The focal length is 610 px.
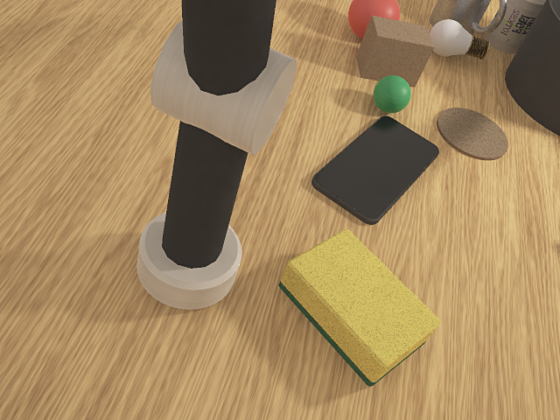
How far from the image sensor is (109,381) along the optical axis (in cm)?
42.5

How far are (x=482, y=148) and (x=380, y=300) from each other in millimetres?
306

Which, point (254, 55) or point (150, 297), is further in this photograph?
point (150, 297)

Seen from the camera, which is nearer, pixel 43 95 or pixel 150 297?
pixel 150 297

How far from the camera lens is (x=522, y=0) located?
2.723 ft

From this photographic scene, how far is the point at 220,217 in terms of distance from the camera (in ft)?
1.400

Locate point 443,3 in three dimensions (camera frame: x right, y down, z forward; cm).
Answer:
(22.9, -29.0, 85.9)

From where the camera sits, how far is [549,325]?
556mm

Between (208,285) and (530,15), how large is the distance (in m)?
0.639

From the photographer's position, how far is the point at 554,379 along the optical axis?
1.695 feet

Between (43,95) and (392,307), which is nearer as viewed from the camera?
(392,307)

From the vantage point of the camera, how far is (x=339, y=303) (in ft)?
1.554

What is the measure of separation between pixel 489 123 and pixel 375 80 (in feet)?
0.484

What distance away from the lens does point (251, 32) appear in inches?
11.72

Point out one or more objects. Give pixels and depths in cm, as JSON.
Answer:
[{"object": "box", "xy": [394, 50], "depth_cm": 72.4}, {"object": "phone", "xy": [375, 169], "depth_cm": 63.1}, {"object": "ball", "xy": [392, 94], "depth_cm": 68.4}, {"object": "sponge", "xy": [358, 305], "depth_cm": 47.6}]

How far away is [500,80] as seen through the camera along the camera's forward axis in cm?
82.8

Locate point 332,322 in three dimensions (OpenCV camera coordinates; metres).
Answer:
(0.040, 0.087, 0.474)

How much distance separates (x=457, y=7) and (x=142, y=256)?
23.84 inches
